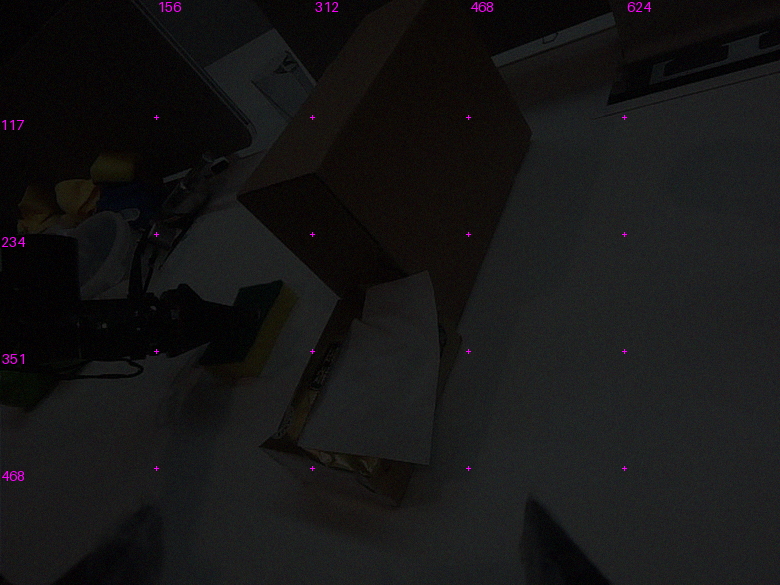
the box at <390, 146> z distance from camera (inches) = 15.2
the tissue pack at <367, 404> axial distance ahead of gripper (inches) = 8.0
